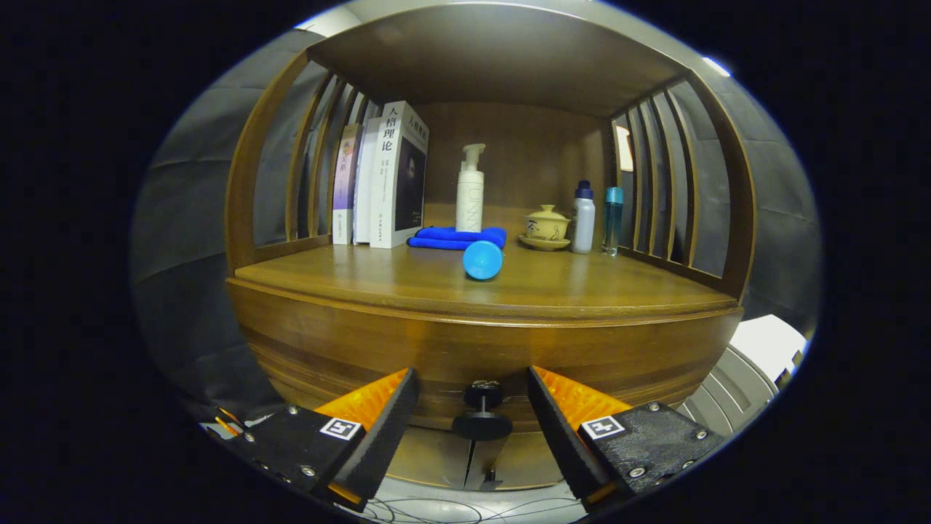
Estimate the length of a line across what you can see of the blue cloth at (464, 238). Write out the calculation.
Physical span ≈ 14.2 cm
Endpoints: (409, 238), (505, 238)
Span in the image = 505 - 409 = 96 px
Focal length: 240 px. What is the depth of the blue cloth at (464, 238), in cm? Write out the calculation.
Depth = focal length · physical span / span in the image = 240 · 14.2 / 96 = 35.5 cm
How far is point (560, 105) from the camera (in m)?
0.364
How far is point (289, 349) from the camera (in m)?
0.151
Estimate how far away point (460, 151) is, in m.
0.437
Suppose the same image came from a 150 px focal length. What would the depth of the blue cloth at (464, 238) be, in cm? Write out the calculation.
Depth = focal length · physical span / span in the image = 150 · 14.2 / 96 = 22.2 cm
